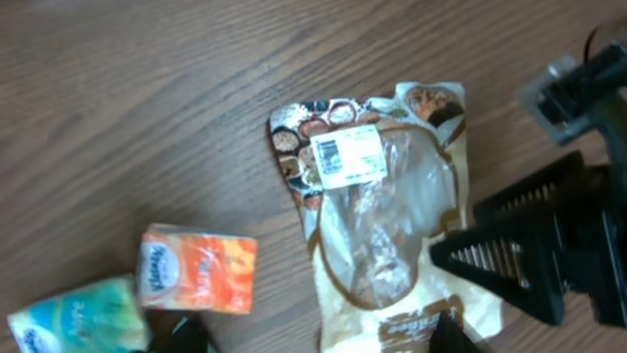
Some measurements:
Next, the distance between the surface at (119,104) and the surface at (60,83). In millimetres, please. Write numbers in words.
Forty-one millimetres.
More than 700 millimetres between the camera and the surface at (44,27)? Write 1 for yes and 0 for no.
0
depth from camera for the surface at (217,302)
In millimetres, please. Write numbers in words.
Two hundred seventy-two millimetres.
